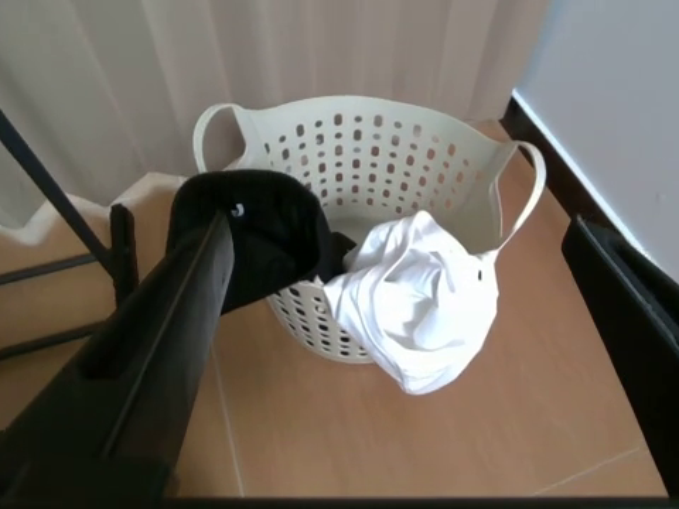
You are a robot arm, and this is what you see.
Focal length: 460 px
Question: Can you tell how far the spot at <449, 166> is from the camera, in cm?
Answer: 77.6

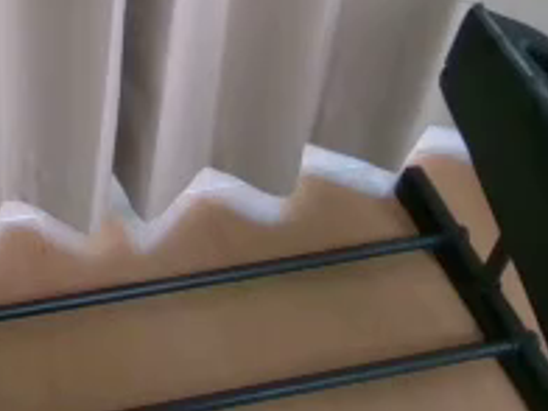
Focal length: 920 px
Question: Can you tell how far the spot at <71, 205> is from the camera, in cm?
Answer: 118.4

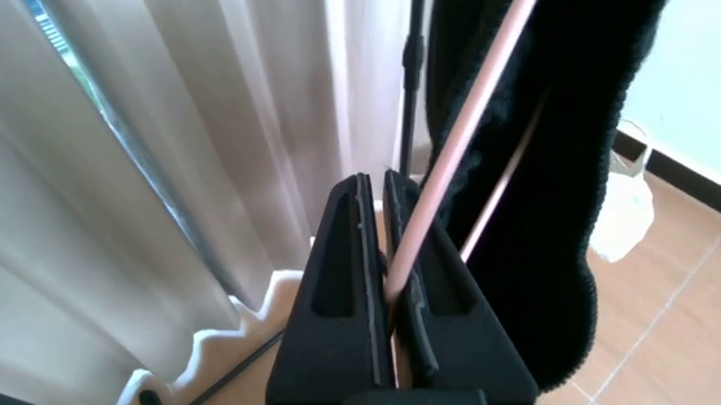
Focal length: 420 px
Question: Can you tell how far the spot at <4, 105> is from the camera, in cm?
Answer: 52.7

